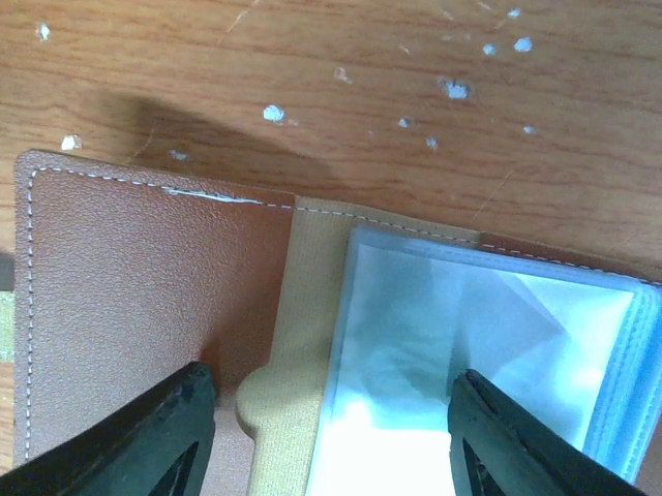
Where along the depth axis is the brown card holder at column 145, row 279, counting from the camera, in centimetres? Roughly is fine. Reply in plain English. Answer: The scene depth at the brown card holder at column 145, row 279 is 10 cm.
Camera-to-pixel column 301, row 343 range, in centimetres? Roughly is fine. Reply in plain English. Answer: Pixel column 301, row 343 lies at roughly 10 cm from the camera.
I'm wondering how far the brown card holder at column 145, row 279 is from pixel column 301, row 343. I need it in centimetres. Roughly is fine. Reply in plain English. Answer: The real-world distance between pixel column 301, row 343 and the brown card holder at column 145, row 279 is approximately 4 cm.
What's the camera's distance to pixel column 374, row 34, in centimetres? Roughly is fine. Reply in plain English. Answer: The range from the camera to pixel column 374, row 34 is 9 cm.
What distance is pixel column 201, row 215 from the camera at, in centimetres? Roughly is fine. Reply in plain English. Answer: As far as I can tell, pixel column 201, row 215 is 10 cm from the camera.
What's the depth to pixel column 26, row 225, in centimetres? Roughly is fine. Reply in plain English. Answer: The picture puts pixel column 26, row 225 at a depth of 10 cm.
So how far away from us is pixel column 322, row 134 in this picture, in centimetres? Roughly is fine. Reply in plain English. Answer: In this image, the depth of pixel column 322, row 134 is roughly 9 cm.
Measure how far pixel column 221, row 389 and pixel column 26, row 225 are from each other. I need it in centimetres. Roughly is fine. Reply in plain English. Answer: The distance separating pixel column 221, row 389 and pixel column 26, row 225 is roughly 6 cm.
